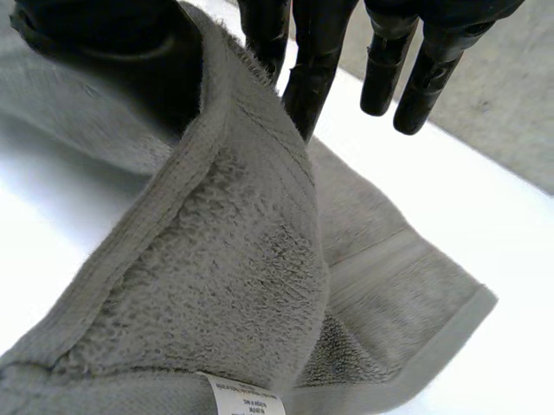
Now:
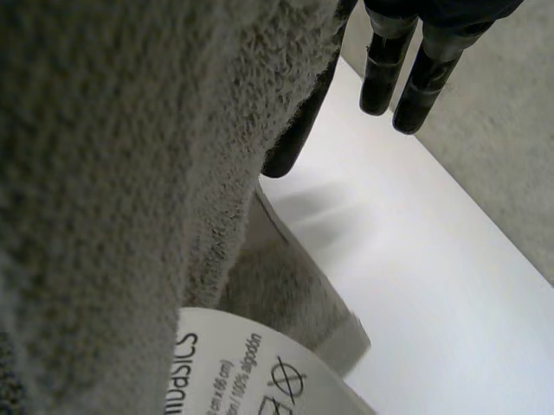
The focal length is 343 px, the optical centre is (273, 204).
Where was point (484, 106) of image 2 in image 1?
[523, 113]
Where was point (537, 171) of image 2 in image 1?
out of view
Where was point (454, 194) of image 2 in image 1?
[517, 186]
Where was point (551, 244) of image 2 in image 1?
out of view
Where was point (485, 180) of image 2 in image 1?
[540, 168]
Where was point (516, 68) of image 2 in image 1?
[542, 81]
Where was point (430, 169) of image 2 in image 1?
[492, 171]
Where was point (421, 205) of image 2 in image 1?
[495, 202]
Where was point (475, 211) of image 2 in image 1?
[539, 195]
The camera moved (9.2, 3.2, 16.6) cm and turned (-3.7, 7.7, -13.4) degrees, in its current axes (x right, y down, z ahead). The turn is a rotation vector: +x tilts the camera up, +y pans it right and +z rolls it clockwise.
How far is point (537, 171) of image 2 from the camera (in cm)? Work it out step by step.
In image 1: out of view, so can't triangulate
Depth: about 43.2 cm
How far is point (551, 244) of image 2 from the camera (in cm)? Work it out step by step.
In image 1: out of view, so can't triangulate
Depth: about 43.7 cm
